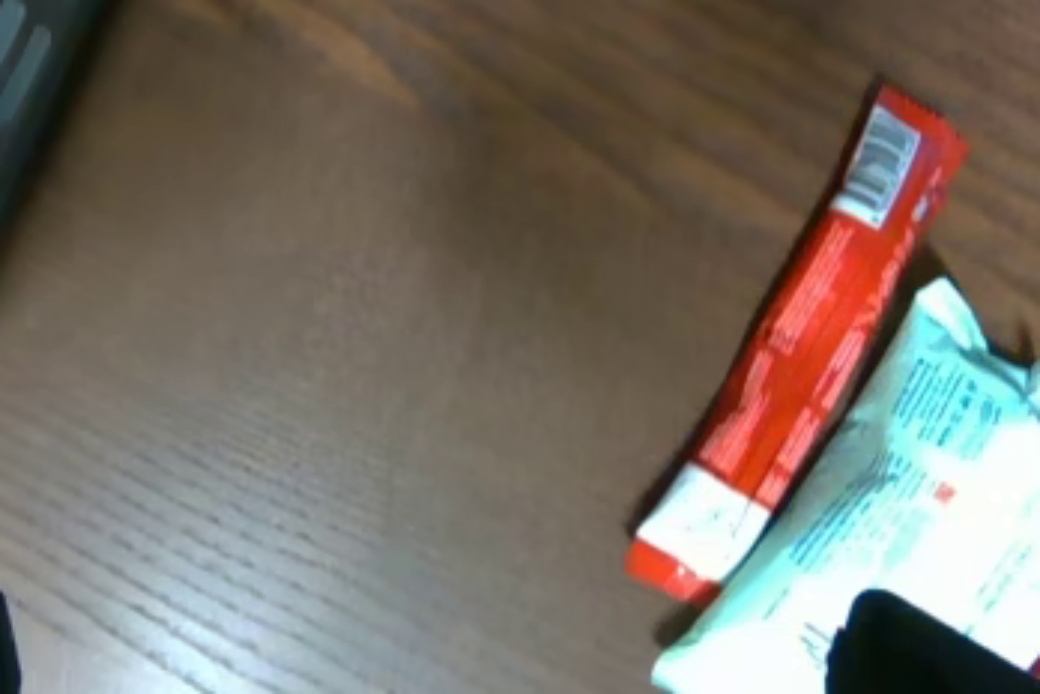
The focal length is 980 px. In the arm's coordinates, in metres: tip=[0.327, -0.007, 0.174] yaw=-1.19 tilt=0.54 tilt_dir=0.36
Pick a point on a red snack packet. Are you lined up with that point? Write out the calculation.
Red snack packet: at (790, 375)
Spot straight below the gripper: (403, 469)
Offset right in the picture ≈ 0.107 m
Offset up in the picture ≈ 0.028 m
Picture right, in the arm's axes = (cos(yaw), sin(yaw)) = (cos(-1.19), sin(-1.19)) = (0.372, -0.928)
Picture up, in the arm's axes = (-sin(yaw), cos(yaw)) = (0.928, 0.372)
Move = offset right × picture right + offset up × picture up = 0.107 × (0.372, -0.928) + 0.028 × (0.928, 0.372) = (0.066, -0.089) m
Goal = tip + move = (0.327, -0.007) + (0.066, -0.089) = (0.393, -0.096) m
Distance to move = √(0.066² + (-0.089)²) = 0.111 m
Lined up (within 0.02 m)? 0.111 ≥ 0.02, so no
